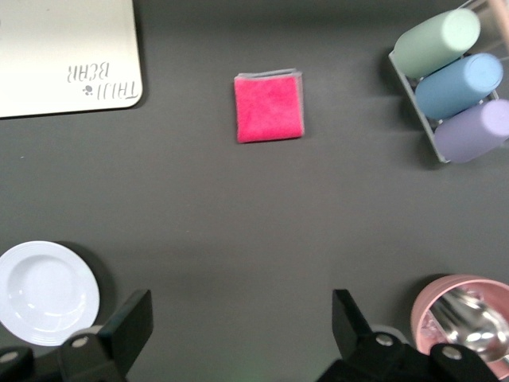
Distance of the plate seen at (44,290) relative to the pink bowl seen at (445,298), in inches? About 31.5 in.
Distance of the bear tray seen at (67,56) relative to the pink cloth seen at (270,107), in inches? About 15.4 in.
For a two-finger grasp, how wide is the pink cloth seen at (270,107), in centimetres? About 12.1 cm.
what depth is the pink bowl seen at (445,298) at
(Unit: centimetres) About 57.3 cm.
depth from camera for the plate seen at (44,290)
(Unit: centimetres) About 63.3 cm.
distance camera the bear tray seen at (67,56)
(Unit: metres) About 0.569 m.
